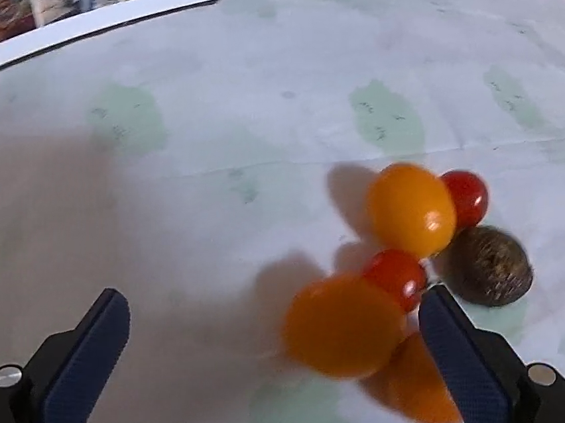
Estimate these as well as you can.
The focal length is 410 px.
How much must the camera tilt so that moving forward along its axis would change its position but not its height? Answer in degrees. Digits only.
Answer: 54
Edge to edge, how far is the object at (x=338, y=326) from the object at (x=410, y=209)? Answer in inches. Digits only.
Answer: 1.2
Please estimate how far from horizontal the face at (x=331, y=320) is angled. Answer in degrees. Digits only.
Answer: 17
